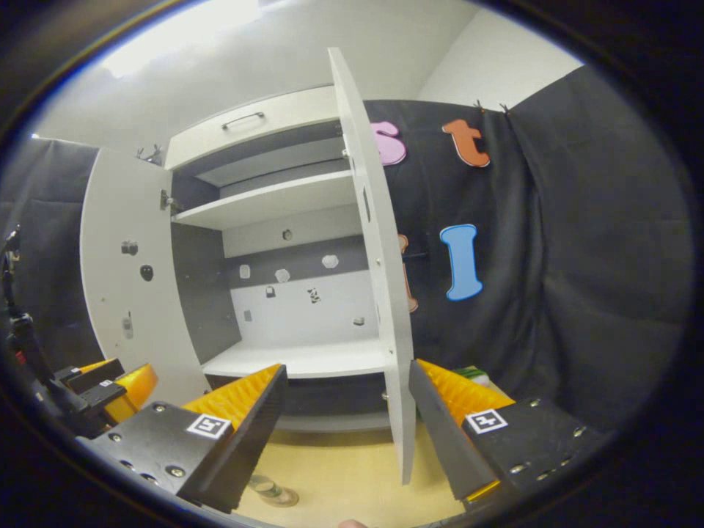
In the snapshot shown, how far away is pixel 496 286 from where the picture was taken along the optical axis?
2.423 feet

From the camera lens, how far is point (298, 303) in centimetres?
68.8

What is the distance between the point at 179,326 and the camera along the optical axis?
1.384 ft

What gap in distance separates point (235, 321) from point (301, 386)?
0.330 m

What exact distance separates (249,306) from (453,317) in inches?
27.55

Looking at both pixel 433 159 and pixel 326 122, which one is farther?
pixel 433 159

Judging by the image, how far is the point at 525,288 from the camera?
2.372ft

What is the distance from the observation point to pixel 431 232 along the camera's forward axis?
0.755 metres

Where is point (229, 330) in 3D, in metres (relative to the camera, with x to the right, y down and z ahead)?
(-0.385, 0.237, 0.639)

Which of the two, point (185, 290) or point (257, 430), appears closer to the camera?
point (257, 430)

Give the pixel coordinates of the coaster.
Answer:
[279, 499]

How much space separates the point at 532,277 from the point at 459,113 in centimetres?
84.0

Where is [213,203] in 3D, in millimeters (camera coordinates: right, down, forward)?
(-330, -167, 471)

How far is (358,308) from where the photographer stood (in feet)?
2.232

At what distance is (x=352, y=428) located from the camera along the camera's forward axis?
17.56 inches

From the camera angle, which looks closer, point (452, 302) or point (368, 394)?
point (368, 394)

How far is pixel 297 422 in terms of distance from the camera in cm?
47.2

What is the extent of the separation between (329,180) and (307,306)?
41.7 cm
